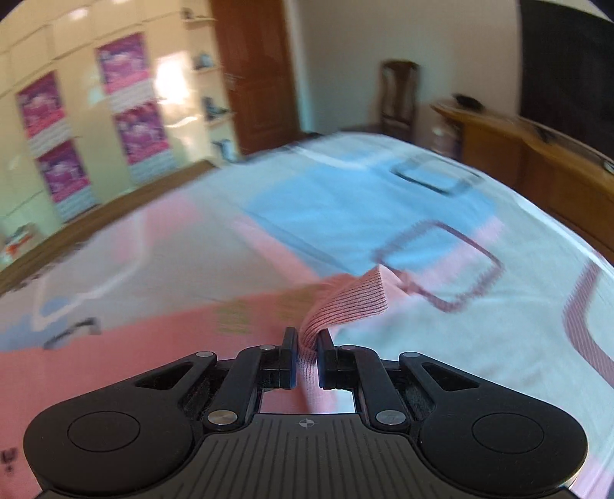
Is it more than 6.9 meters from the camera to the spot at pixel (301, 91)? no
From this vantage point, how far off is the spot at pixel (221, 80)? 2.38 meters
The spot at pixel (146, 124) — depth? 1.87 meters
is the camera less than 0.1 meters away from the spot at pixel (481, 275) no
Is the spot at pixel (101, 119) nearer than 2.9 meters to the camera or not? yes
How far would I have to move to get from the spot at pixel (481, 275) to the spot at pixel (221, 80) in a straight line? 3.03 meters
